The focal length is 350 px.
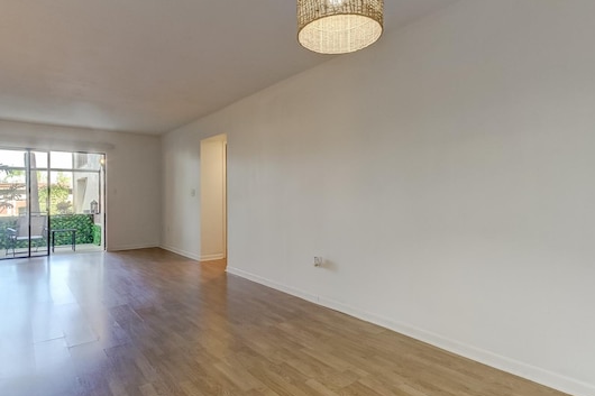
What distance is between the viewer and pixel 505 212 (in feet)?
8.17

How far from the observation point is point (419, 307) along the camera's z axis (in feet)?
9.89

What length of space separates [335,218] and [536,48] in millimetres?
2243

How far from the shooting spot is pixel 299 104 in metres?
4.24

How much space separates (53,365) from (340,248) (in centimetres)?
262

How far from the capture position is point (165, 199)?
815 centimetres

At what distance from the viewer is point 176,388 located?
226 centimetres

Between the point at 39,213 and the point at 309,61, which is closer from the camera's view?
the point at 309,61

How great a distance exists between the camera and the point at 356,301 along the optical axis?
3.57m

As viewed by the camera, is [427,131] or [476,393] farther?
[427,131]

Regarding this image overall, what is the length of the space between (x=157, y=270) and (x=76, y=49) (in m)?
3.60

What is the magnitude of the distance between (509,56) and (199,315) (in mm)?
3511

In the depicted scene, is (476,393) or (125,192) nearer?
(476,393)

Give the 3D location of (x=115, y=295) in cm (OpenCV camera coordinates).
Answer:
(-225, 120, 429)

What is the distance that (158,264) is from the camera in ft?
20.7

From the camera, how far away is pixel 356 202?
3548 millimetres

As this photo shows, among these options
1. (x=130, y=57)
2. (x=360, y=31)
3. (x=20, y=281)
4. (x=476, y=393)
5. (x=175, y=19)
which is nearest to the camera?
(x=360, y=31)

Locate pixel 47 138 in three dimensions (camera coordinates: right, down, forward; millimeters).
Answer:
(-5104, -1220, 6924)

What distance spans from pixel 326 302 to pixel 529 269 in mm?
2057

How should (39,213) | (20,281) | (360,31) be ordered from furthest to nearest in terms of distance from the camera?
(39,213), (20,281), (360,31)

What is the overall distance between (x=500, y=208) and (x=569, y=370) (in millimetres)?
1056

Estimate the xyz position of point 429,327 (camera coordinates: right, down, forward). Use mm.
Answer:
(1077, 1052, 2941)

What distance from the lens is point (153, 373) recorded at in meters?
2.44
